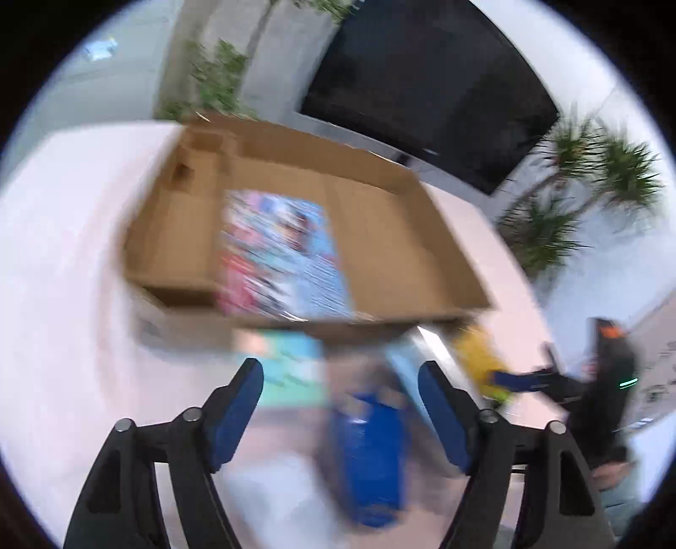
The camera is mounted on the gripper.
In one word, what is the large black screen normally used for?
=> Viewing
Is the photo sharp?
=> No, much of it is blurred, as if by motion.
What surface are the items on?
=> A white table
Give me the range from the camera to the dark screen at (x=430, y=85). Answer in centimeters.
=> 64.4 cm
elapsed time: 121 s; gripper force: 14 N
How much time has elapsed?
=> 121 s
